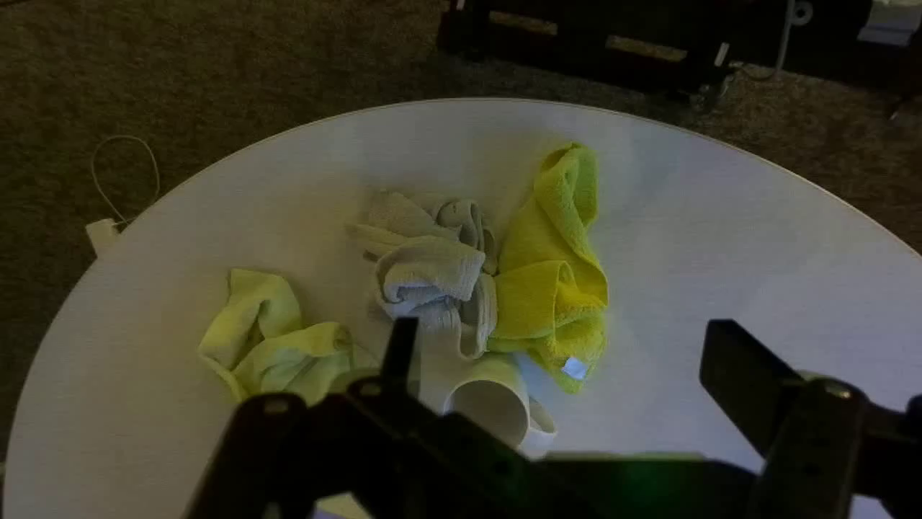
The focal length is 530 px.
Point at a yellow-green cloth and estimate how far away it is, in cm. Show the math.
Location: (552, 283)
Opposite edges: (544, 367), (568, 145)
Size in the image = √((568 - 544)² + (367 - 145)²) = 223 px
Physical size ≈ 22.0 cm
Depth = focal length · physical size / size in the image = 530 · 22.0 / 223 = 52.3 cm
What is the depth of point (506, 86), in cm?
120.3
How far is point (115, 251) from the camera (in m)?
0.648
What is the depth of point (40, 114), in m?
1.440
